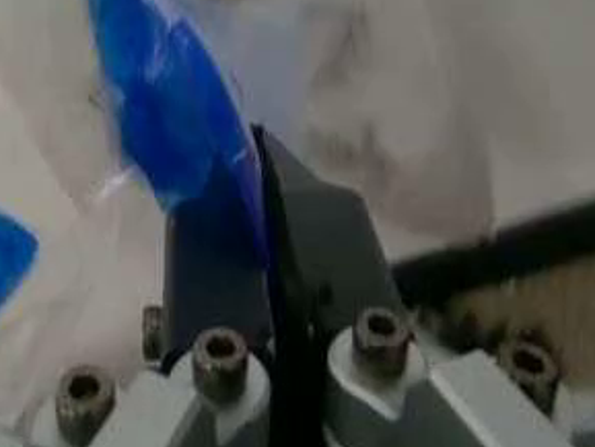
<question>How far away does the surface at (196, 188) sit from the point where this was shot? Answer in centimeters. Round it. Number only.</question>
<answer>12</answer>
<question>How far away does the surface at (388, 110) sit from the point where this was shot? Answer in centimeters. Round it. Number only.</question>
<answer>41</answer>
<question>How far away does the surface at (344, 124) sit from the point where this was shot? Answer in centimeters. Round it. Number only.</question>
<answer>44</answer>
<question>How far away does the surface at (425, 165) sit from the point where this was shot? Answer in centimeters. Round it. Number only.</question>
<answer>41</answer>
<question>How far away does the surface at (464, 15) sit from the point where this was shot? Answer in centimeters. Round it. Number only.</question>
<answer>50</answer>
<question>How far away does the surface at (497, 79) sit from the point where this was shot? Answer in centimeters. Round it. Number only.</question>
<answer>53</answer>
